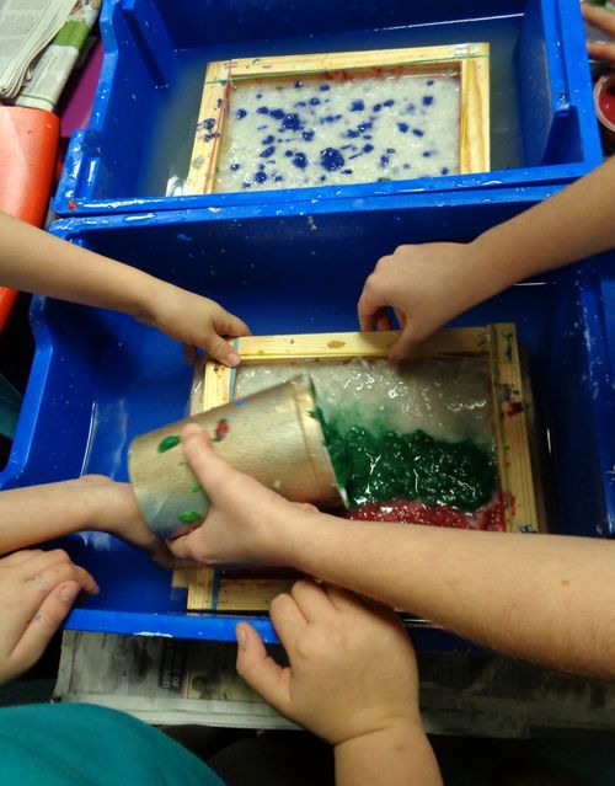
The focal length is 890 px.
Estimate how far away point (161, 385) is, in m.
0.83
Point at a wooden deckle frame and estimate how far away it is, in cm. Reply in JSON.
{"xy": [376, 345], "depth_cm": 73.4}
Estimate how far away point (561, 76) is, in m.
0.74
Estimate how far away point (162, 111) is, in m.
0.93
